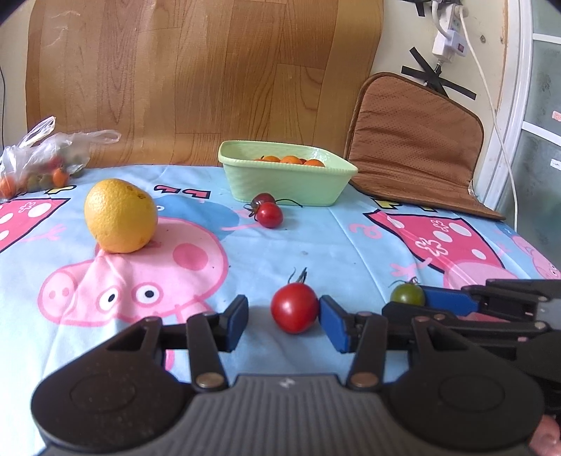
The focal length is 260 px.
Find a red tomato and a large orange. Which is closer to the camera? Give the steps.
Red tomato: at (295, 307), depth ≈ 14.3 cm
Large orange: at (121, 216), depth ≈ 16.4 cm
Depths: 14.3 < 16.4
Closer to the camera: red tomato
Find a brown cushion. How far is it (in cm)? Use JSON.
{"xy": [414, 140], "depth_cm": 48.3}
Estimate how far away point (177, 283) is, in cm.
17.5
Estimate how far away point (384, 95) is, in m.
0.431
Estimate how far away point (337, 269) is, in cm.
21.6
